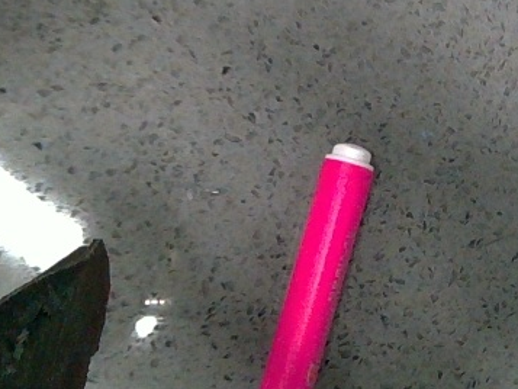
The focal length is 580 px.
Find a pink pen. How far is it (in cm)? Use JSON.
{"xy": [346, 179], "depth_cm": 16.8}
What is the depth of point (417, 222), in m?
0.18
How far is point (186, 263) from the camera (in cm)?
17.0
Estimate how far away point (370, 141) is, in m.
0.18
